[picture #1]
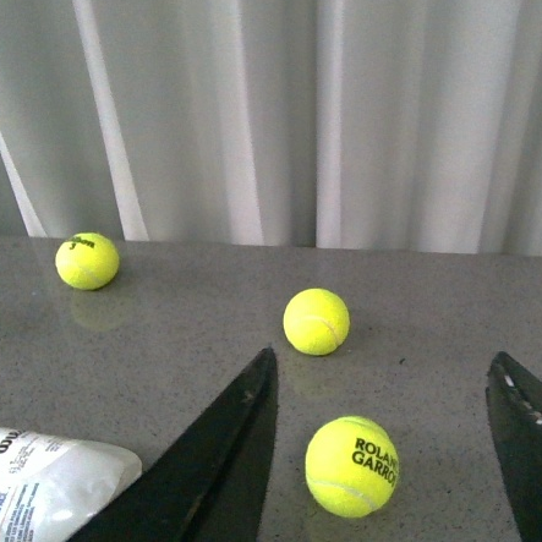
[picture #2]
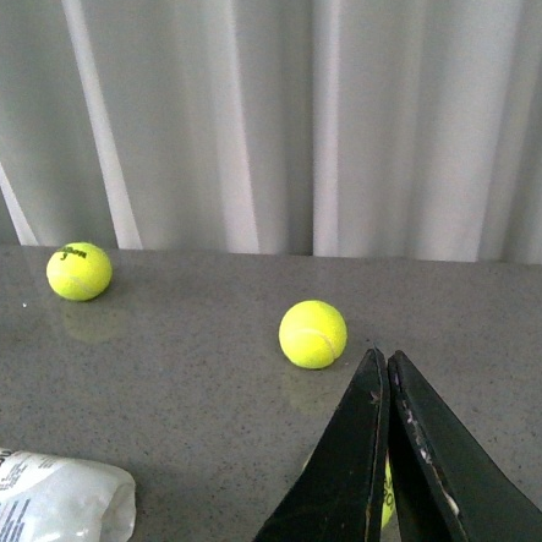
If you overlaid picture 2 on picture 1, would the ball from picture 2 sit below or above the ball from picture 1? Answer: above
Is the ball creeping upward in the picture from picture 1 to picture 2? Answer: yes
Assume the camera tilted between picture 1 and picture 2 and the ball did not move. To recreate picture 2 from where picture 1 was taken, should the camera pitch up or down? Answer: down
